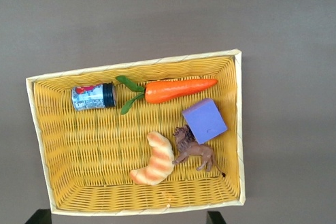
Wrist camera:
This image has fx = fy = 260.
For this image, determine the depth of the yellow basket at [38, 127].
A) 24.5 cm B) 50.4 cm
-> B
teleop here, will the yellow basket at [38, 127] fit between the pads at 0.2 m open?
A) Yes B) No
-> B
